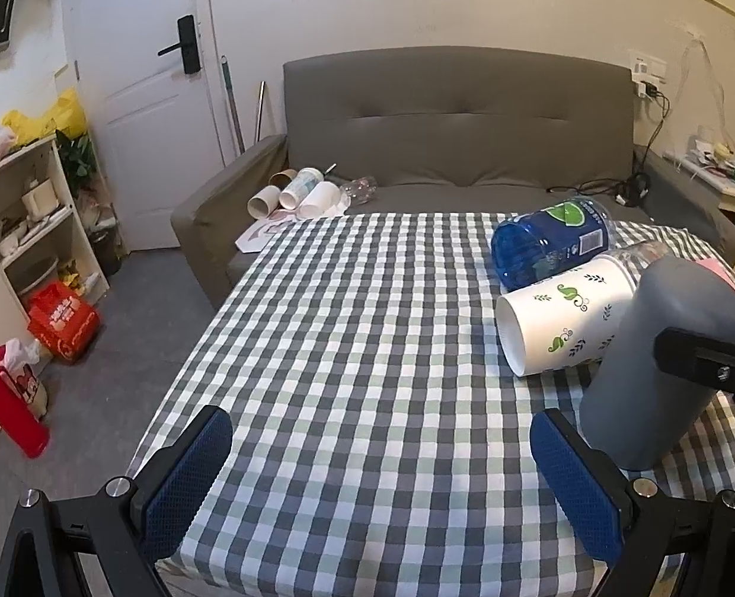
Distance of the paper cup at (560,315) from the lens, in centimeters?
19 cm
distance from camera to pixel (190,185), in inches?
57 in
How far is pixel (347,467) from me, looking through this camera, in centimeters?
18 cm
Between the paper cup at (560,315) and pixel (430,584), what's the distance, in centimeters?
16 cm
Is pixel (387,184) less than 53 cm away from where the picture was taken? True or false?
false
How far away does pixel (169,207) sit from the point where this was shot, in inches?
60 in
